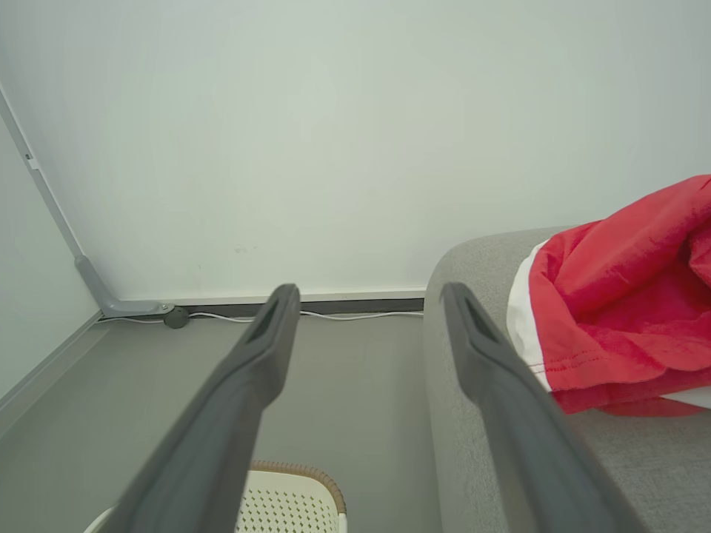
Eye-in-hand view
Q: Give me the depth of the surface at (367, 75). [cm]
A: Roughly 66 centimeters.
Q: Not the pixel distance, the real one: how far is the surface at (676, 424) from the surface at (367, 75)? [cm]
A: Roughly 65 centimeters.
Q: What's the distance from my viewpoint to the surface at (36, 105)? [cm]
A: Roughly 75 centimeters.
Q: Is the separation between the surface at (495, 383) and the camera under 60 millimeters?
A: No.
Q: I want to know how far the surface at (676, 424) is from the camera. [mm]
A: Roughly 229 millimeters.
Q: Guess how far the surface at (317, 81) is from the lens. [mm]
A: Roughly 677 millimeters.
